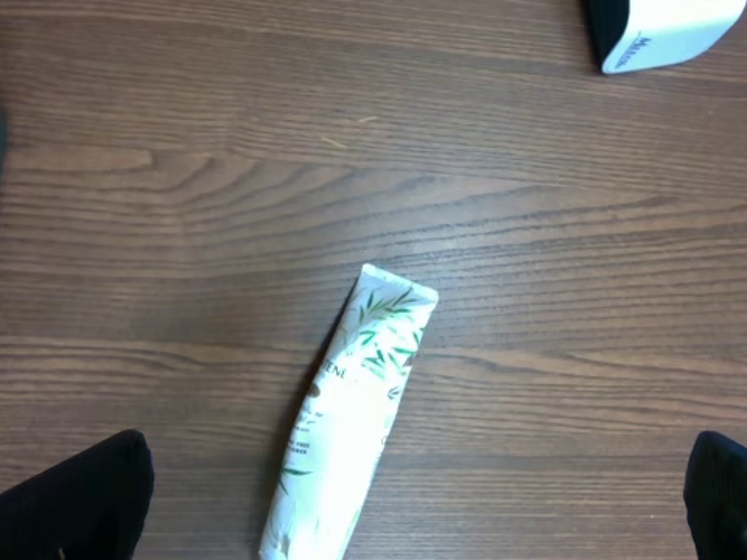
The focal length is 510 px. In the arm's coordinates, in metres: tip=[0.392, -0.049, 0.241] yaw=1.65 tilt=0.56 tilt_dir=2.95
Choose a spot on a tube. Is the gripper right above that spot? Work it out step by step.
Tube: at (349, 411)
Going straight down, the gripper lands at: (352, 366)
Offset right in the image: about -0.001 m
Offset up in the image: about -0.026 m
Image right, in the arm's axes = (cos(yaw), sin(yaw)) = (cos(1.65), sin(1.65)) = (-0.079, 0.997)
Image up, in the arm's axes = (-sin(yaw), cos(yaw)) = (-0.997, -0.079)
Move = offset right * image right + offset up * image up = -0.001 * (-0.079, 0.997) + (-0.026) * (-0.997, -0.079) = (0.026, 0.001) m
Target = tip + move = (0.392, -0.049) + (0.026, 0.001) = (0.418, -0.048) m
Length of the move = sqrt(0.026^2 + 0.001^2) = 0.026 m
Lined up (within 0.02 m)? 0.026 >= 0.02, so no
